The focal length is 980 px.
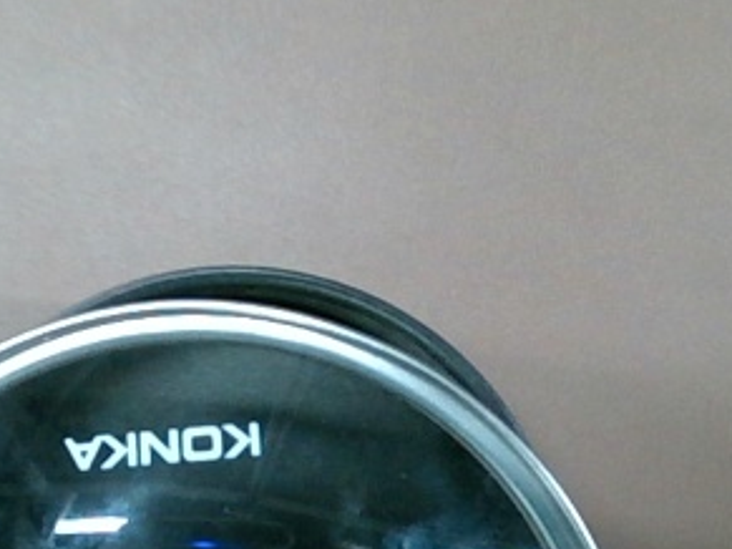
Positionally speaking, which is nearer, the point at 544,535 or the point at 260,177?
the point at 544,535

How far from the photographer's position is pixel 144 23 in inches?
12.74

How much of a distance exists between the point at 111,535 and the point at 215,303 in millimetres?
47

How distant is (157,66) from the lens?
324 millimetres

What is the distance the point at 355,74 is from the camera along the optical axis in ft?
1.090

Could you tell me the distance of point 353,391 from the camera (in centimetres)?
18.3

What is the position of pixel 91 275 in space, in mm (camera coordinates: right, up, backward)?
(-91, 0, -318)

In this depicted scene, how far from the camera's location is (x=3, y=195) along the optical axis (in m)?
0.315

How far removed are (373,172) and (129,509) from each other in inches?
7.16

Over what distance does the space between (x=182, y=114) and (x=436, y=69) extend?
0.085 m

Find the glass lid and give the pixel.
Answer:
(192, 507)

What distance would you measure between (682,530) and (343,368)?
0.207 meters

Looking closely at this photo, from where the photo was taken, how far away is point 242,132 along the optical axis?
1.071ft

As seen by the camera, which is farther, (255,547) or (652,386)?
(652,386)

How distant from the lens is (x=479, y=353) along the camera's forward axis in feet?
1.094

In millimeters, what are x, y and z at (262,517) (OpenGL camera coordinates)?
(-19, -45, -176)

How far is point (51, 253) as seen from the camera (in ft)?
1.037
